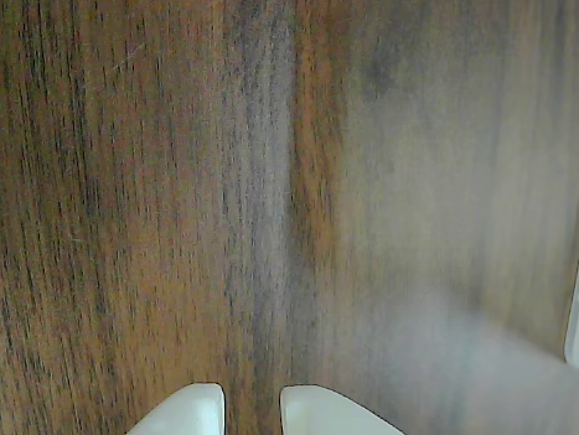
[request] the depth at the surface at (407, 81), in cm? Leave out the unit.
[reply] 13.5
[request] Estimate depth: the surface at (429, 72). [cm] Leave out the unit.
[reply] 13.8
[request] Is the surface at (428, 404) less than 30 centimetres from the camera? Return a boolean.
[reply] true
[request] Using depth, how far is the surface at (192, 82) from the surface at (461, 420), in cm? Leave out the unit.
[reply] 17.0
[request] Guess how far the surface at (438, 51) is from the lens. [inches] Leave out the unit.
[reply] 5.4
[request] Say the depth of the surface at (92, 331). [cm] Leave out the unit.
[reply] 11.0
